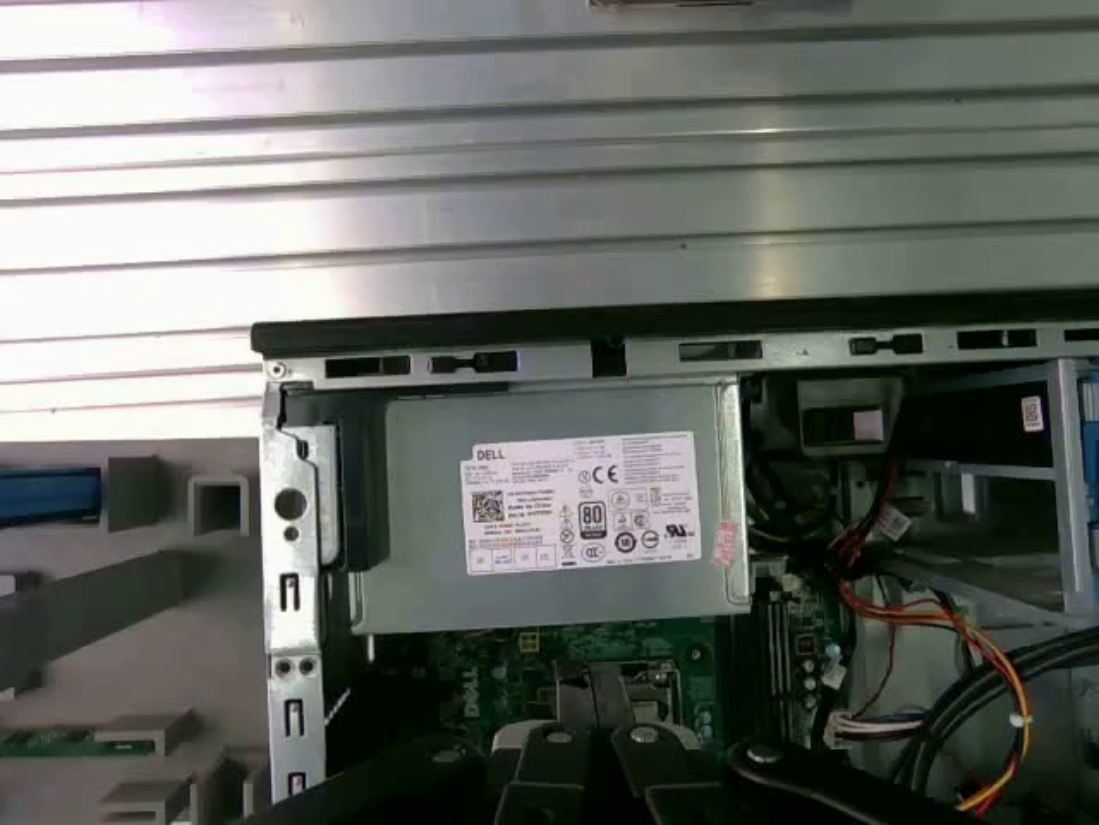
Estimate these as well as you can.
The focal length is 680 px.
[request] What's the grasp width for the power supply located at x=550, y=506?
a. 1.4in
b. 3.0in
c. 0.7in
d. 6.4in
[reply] b
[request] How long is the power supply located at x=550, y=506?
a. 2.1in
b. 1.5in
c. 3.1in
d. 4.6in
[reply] d
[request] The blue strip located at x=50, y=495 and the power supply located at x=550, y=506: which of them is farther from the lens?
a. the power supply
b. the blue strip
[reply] b
